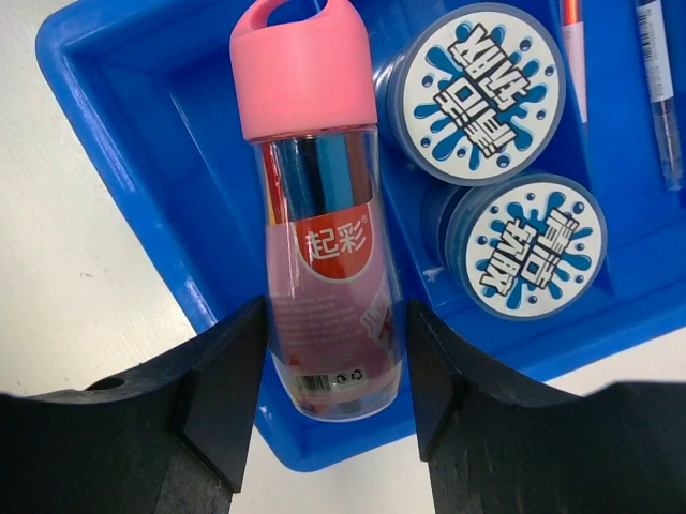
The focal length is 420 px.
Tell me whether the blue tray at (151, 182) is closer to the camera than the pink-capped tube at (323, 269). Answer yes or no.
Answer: no
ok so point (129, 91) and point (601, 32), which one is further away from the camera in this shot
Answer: point (601, 32)
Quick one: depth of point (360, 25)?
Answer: approx. 11.9 cm
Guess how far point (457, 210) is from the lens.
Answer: approx. 18.0 cm
